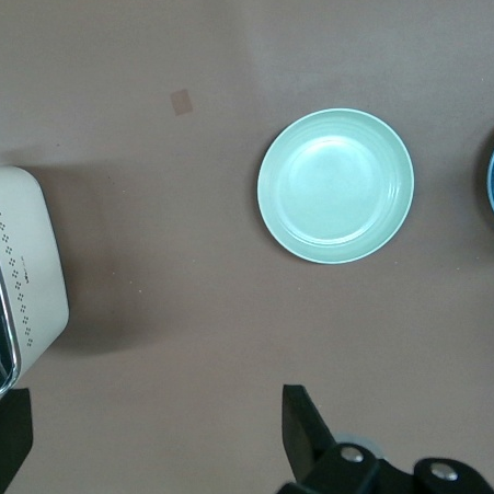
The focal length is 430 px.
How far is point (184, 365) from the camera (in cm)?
61.9
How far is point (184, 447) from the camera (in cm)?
64.2
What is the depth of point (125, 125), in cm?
56.6
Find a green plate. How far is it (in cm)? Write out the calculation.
Position in the image: (337, 173)
Opposite edges: (257, 186), (413, 186)
Size in pixels = 413 - 257 = 156 px
Actual size: about 19.9 cm
Distance = focal length * actual size / size in pixels = 430 * 19.9 / 156 = 54.9 cm
